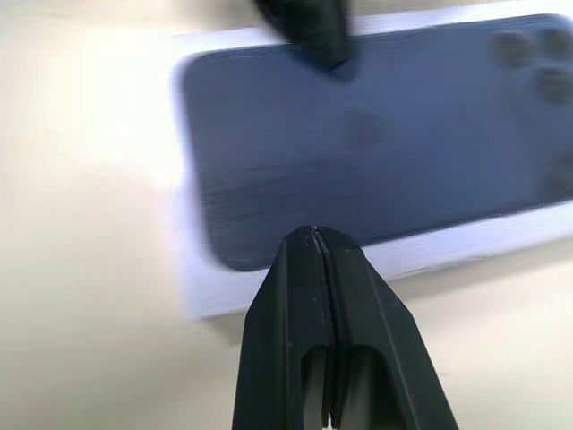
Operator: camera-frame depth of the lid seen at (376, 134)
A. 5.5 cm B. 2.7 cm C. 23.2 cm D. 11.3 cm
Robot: D.
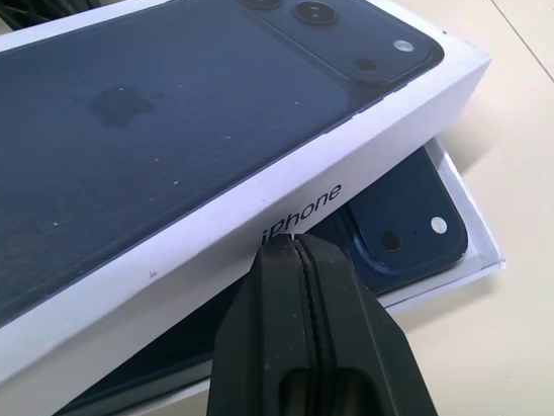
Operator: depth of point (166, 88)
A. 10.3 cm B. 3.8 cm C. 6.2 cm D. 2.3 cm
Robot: A.
